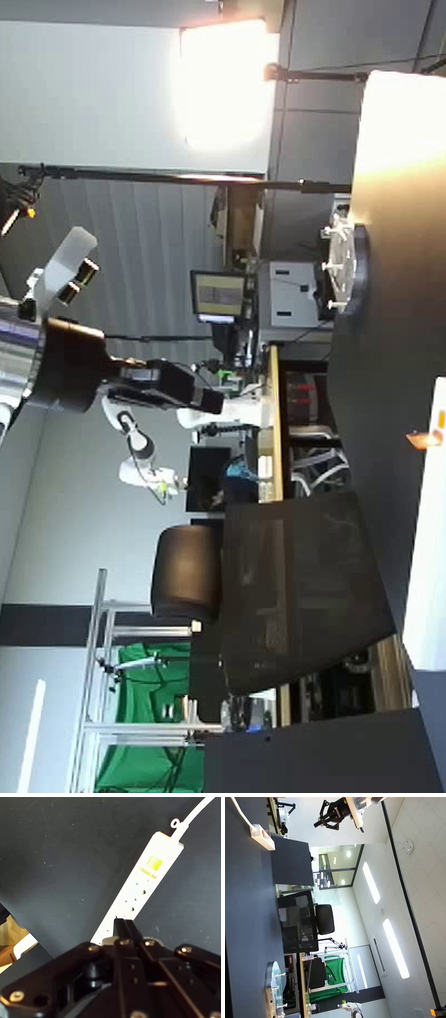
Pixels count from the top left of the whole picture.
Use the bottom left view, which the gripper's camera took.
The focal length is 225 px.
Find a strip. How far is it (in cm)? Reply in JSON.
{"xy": [124, 899], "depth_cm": 43.4}
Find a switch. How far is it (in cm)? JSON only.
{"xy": [155, 863], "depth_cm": 37.3}
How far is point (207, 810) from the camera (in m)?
0.339
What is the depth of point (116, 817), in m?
0.404
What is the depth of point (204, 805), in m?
0.331
